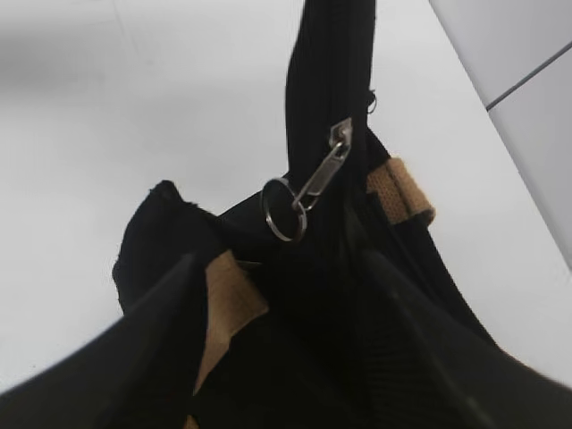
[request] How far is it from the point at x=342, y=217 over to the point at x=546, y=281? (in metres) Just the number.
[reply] 0.343
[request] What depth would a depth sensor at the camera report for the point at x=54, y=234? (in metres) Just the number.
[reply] 0.322
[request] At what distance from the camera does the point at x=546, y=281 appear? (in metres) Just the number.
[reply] 0.411
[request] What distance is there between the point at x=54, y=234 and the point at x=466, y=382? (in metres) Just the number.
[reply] 0.323
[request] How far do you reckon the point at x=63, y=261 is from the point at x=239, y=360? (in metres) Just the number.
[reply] 0.198
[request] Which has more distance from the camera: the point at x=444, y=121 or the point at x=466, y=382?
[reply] point at x=444, y=121
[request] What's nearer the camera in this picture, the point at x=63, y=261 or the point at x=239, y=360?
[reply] point at x=239, y=360
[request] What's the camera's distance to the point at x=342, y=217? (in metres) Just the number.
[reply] 0.158
